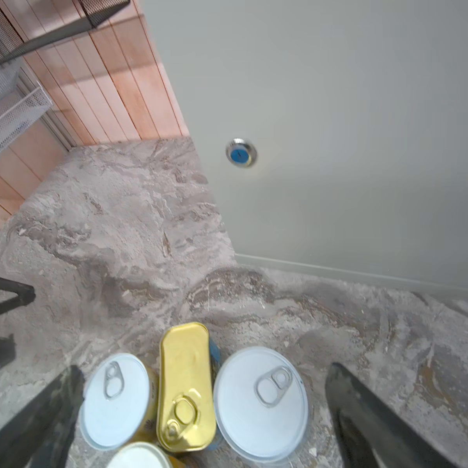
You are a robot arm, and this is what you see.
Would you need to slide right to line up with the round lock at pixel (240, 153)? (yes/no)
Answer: Yes
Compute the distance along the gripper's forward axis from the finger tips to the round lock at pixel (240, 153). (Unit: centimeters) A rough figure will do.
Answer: 16 centimeters
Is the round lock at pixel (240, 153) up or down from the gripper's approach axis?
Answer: Up
